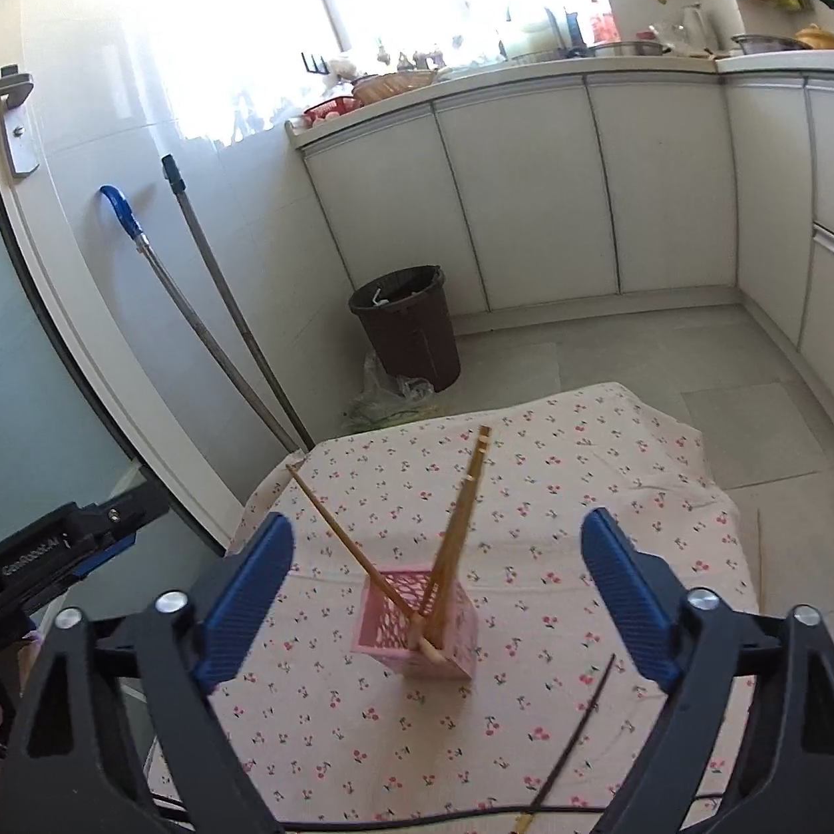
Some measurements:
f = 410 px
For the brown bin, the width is 8.4 inches.
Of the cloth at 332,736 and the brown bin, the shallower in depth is the cloth.
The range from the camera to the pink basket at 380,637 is 11.3 inches.
